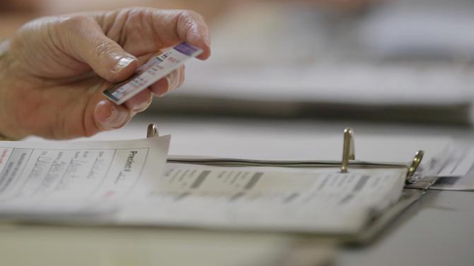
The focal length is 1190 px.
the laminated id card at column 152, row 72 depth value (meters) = 0.867
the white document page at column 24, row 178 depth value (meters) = 0.884
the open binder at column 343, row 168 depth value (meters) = 0.902
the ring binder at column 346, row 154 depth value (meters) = 0.905
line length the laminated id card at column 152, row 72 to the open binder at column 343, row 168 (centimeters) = 16.7
